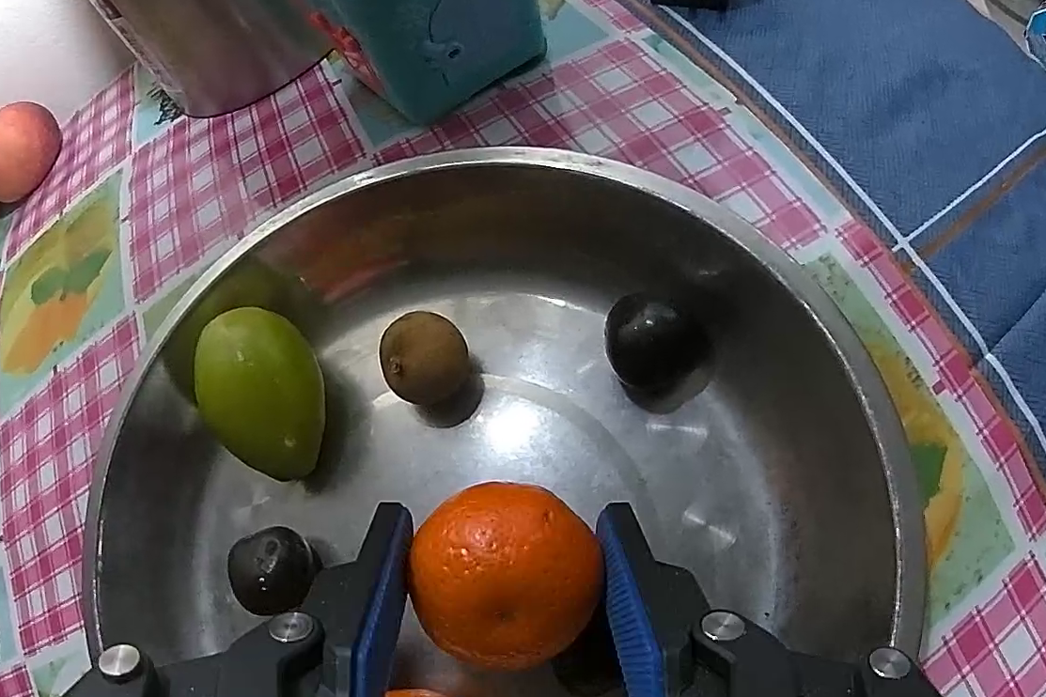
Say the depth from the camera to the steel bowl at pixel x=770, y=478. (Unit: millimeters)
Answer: 139 mm
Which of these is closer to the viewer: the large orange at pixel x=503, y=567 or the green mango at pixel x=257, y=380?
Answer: the large orange
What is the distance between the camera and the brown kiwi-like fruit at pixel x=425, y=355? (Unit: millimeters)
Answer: 154 mm
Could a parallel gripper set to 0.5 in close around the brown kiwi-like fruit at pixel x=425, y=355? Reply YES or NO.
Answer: NO
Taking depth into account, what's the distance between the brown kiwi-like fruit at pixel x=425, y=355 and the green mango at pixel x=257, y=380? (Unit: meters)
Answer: 0.048 m
